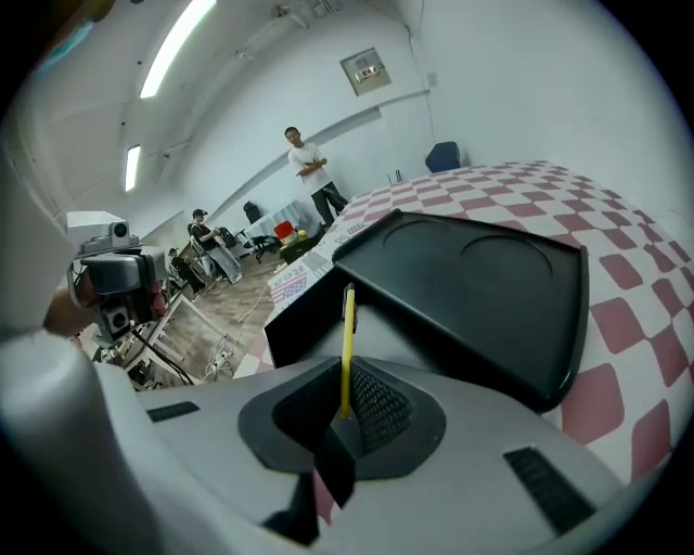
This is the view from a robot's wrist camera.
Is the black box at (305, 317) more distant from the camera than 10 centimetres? Yep
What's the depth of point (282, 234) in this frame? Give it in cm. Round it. 157 centimetres
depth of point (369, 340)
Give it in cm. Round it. 19 centimetres
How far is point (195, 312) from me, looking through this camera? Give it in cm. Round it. 148 centimetres
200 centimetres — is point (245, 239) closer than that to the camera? Nope
